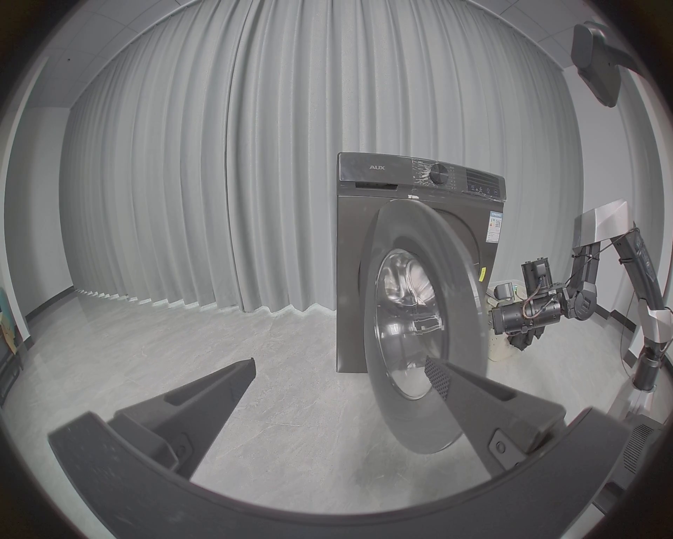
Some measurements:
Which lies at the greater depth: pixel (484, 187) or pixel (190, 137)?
Pixel (190, 137)
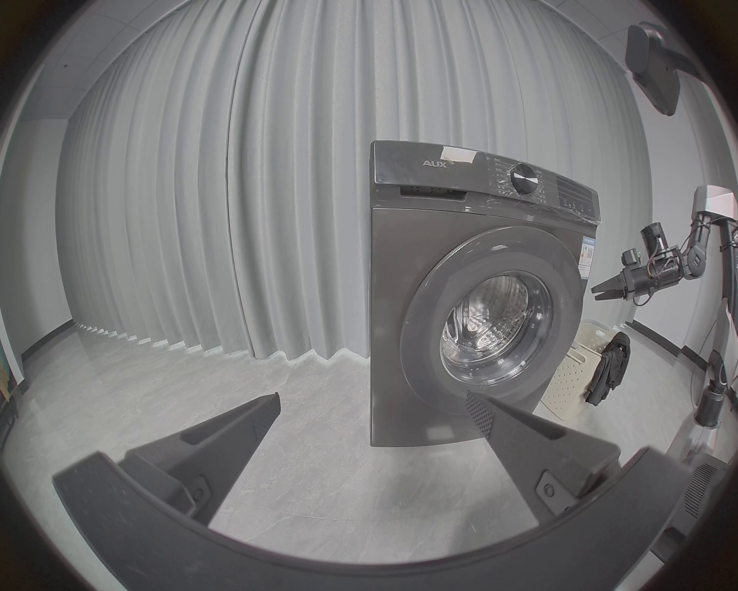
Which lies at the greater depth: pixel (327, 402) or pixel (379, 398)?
Pixel (327, 402)
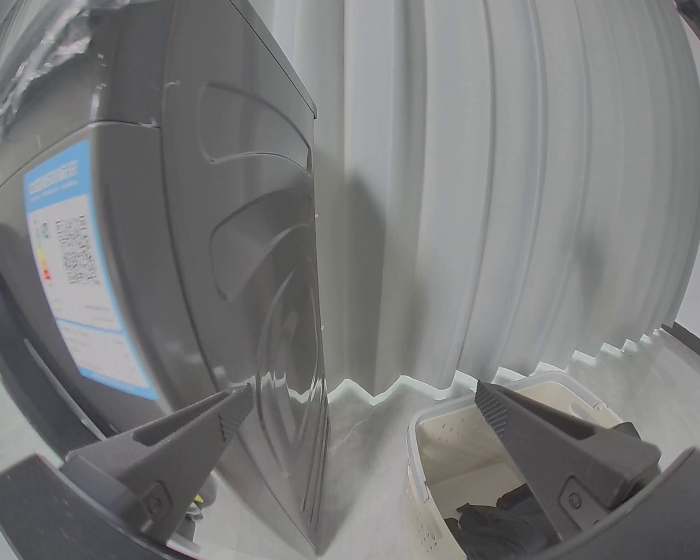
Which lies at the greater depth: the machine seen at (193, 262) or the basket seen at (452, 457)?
The basket
